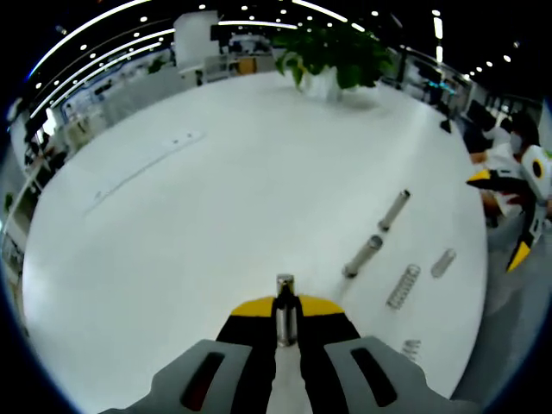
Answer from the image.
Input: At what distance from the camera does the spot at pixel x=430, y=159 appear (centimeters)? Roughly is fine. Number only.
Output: 32
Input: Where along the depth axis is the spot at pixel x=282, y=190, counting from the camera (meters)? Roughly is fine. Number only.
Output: 0.23
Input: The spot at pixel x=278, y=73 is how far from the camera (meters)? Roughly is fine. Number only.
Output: 0.88
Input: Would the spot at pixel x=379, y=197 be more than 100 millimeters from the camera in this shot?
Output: yes
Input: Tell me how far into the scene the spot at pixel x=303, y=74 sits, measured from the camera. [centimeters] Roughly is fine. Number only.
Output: 46
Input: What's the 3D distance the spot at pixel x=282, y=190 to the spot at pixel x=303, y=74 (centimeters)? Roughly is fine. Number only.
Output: 48
